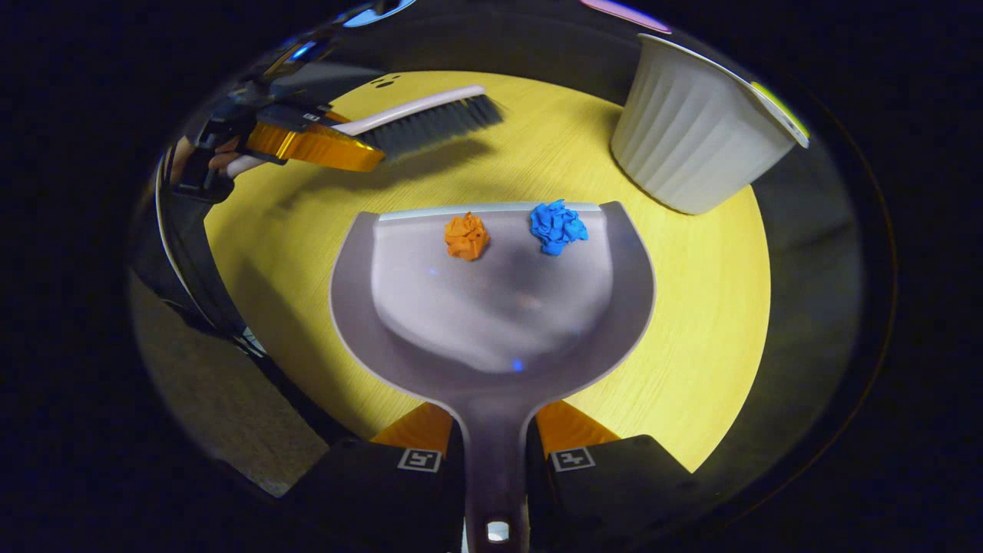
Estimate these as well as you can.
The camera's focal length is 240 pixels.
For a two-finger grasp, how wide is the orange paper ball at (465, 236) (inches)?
Close to 1.2 in.
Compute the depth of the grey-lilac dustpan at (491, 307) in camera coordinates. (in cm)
It's roughly 16.5 cm from the lens.
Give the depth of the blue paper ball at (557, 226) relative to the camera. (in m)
The camera is 0.169 m from the blue paper ball at (557, 226).
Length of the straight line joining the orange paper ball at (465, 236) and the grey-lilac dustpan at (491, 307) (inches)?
Roughly 2.3 in.
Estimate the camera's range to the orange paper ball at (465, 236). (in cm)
Roughly 17.1 cm.
